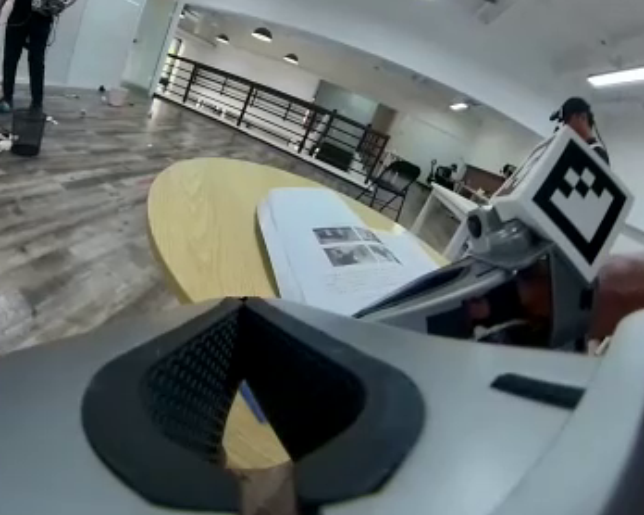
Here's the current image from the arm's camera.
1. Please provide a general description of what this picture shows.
The picture shows a gripper's view of an open book on a table in a spacious indoor room, with people and furniture in the background.
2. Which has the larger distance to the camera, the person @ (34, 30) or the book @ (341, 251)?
The person.
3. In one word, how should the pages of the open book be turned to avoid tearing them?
Gently
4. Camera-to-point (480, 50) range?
11.9 feet.
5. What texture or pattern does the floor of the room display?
Wood-grain planks
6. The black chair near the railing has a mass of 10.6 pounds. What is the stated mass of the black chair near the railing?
10.6 pounds
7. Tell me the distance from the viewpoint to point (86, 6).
5.8 feet.
